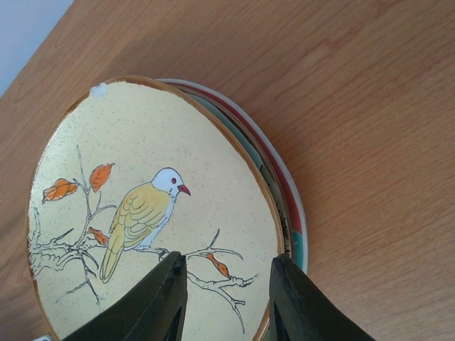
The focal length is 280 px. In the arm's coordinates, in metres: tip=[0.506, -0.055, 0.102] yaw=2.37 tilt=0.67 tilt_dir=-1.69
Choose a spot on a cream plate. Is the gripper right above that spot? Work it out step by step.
Cream plate: pixel (143, 177)
Where the gripper would land: (270, 238)
Gap right in the picture ≈ -0.090 m
Gap up in the picture ≈ 0.031 m
Picture right, in the arm's axes = (cos(yaw), sin(yaw)) = (cos(2.37), sin(2.37)) = (-0.717, 0.697)
Picture up, in the arm's axes = (-sin(yaw), cos(yaw)) = (-0.697, -0.717)
Move = gap right × picture right + gap up × picture up = -0.090 × (-0.717, 0.697) + 0.031 × (-0.697, -0.717) = (0.043, -0.085) m
Target = tip + move = (0.506, -0.055) + (0.043, -0.085) = (0.549, -0.140) m
Distance to move = √(0.043² + (-0.085)²) = 0.095 m
Lined up (within 0.02 m)? 0.095 ≥ 0.02, so no
